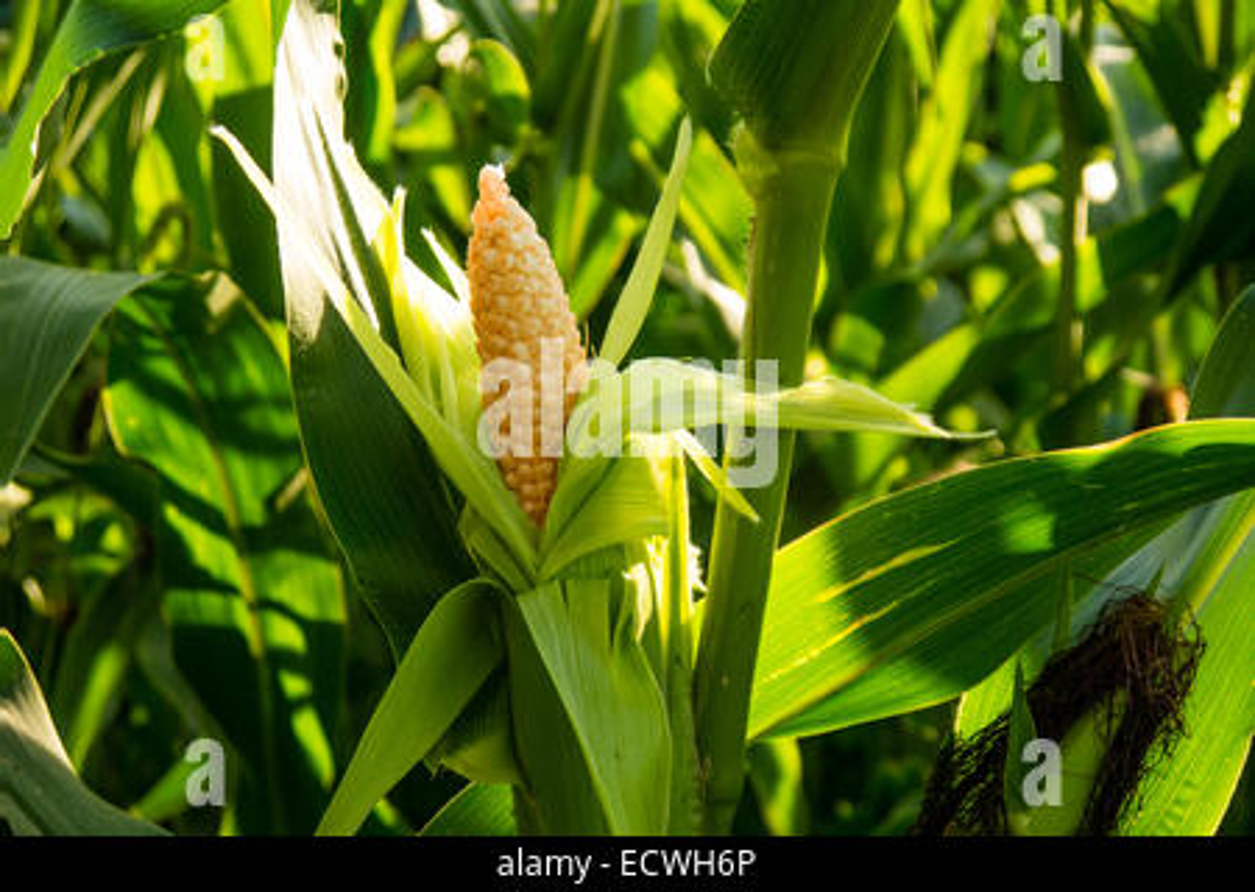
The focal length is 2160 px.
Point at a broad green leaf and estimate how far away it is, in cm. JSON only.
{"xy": [232, 531], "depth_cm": 112.2}
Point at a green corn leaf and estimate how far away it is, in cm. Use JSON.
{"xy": [726, 405], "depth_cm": 75.7}
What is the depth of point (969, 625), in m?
0.950
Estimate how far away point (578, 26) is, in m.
1.343
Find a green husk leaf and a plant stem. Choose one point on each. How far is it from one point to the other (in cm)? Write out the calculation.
Green husk leaf: at (419, 701), depth ≈ 78.4 cm
Plant stem: at (734, 536), depth ≈ 82.6 cm
Gap in the image plane ≈ 13.0 cm
Depth gap = 82.6 - 78.4 = 4.2 cm
Straight-line distance = √(gap in the image plane² + depth gap²) = √(13.0² + 4.2²) = 13.7 cm
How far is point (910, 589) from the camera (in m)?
0.912
